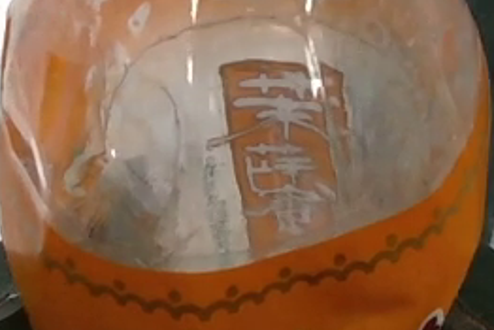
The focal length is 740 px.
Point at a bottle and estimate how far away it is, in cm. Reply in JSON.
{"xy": [246, 119], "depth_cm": 6.6}
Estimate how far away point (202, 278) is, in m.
0.064
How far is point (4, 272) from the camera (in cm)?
8.9
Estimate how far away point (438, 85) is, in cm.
7.5
